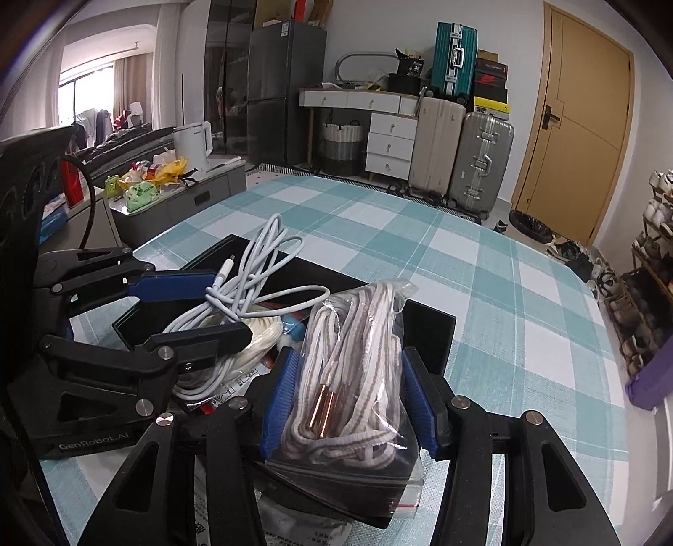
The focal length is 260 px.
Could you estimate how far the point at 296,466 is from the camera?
9.1 centimetres

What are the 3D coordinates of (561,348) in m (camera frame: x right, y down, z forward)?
(0.249, 0.068, 0.221)

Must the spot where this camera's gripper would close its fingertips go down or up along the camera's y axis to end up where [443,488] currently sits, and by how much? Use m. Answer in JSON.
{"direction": "down", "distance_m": 0.093}

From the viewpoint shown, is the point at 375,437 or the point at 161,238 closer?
the point at 375,437

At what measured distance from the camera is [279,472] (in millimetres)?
92

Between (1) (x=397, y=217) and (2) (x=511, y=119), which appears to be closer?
(1) (x=397, y=217)

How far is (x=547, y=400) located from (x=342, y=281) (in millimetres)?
220

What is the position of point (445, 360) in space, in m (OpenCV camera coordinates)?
(0.047, 0.034, 0.118)

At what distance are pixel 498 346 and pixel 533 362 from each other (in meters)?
0.047

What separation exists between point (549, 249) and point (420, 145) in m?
1.155

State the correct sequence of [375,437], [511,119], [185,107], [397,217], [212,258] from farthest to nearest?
[185,107]
[511,119]
[397,217]
[212,258]
[375,437]

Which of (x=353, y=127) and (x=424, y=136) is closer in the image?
(x=424, y=136)

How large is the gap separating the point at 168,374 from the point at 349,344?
8.0cm

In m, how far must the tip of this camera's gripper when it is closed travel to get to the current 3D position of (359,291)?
0.037

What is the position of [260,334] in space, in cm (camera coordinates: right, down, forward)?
(-5.6, 2.7, 15.4)

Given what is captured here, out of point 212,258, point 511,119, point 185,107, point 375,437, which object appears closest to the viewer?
point 375,437

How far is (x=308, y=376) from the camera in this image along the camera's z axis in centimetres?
11.3

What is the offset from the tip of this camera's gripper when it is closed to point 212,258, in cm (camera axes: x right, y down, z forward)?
(-10.4, -6.1, 4.5)

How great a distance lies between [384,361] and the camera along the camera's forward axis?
0.103 metres

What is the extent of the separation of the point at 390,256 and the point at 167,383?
282mm

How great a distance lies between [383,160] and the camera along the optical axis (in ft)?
5.695

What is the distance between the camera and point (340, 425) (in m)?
0.093

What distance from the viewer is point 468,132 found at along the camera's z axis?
4.334ft

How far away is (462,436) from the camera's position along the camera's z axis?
61 millimetres

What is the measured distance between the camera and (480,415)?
69 millimetres

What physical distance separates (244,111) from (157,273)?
2.852 m

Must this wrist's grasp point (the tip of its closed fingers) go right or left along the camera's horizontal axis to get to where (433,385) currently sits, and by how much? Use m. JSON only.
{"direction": "right", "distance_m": 0.030}
